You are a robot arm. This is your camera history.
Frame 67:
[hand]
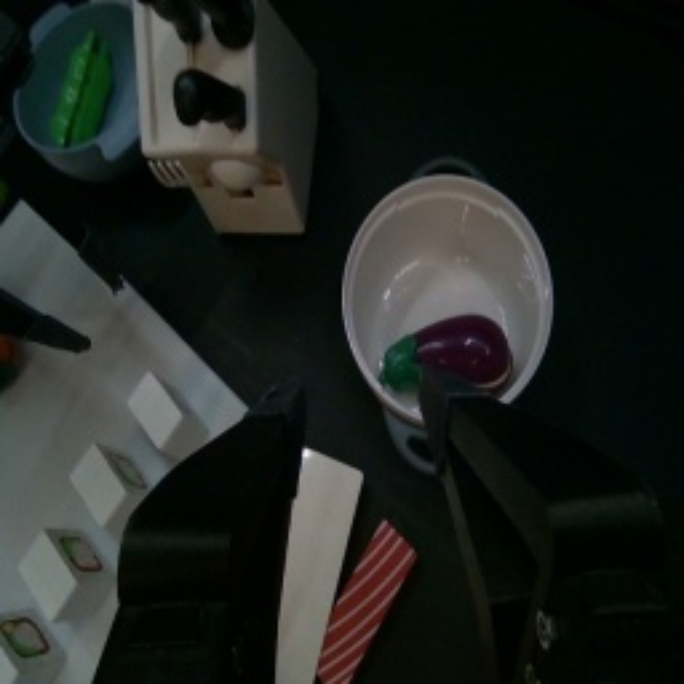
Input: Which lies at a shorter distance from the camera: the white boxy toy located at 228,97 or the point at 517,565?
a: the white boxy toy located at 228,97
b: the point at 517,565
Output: b
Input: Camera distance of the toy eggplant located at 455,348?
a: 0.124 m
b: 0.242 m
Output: b
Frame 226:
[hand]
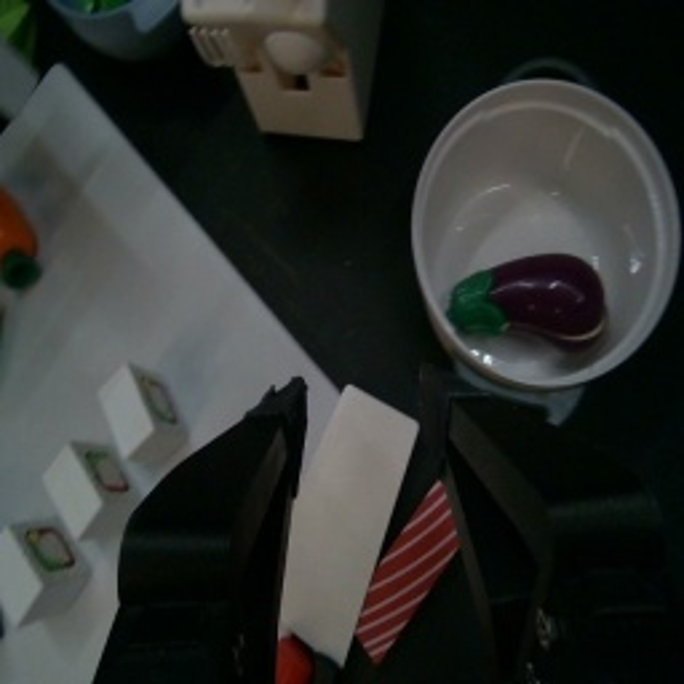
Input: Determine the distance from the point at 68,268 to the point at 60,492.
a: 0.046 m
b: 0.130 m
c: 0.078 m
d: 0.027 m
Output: b
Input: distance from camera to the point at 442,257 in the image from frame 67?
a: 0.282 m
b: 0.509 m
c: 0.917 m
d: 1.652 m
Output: a
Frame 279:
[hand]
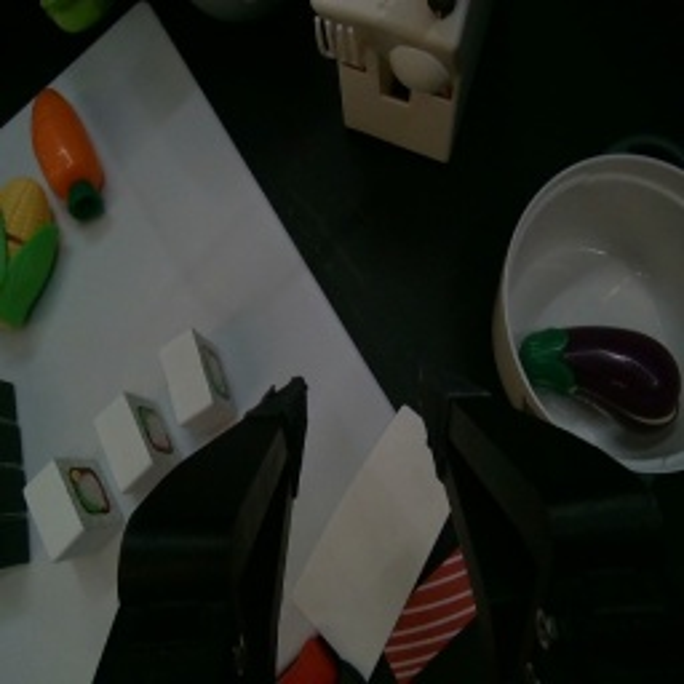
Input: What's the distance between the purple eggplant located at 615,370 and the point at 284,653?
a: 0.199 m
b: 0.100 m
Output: a
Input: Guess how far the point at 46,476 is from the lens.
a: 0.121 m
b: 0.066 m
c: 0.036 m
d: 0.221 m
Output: d
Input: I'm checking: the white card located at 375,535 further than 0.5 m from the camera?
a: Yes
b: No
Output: b
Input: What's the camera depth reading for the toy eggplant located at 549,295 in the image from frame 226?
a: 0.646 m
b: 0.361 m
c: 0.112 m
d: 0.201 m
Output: d
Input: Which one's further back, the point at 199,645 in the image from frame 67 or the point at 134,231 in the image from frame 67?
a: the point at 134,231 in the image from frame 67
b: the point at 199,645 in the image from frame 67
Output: a
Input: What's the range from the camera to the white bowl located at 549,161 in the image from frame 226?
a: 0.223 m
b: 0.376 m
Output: a
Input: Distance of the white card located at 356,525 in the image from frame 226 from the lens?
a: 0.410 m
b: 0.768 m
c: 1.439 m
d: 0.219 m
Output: d
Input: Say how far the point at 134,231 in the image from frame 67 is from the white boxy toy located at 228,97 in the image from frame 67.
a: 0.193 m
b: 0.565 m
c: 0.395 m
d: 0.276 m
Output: a
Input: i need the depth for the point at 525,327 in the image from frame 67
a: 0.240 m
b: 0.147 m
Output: a
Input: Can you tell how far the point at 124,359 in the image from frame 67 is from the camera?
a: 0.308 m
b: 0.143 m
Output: a
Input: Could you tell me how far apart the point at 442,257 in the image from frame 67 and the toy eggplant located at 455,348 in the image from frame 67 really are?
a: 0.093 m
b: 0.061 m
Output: b
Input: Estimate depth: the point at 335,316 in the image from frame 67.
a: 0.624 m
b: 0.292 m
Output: b
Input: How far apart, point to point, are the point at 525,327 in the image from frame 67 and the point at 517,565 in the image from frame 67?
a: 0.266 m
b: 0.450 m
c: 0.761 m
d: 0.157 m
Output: d
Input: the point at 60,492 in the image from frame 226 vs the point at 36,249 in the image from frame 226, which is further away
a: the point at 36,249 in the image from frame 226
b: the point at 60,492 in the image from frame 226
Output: a
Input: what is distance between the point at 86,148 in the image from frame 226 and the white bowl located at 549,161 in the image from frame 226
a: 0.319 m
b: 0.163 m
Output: a
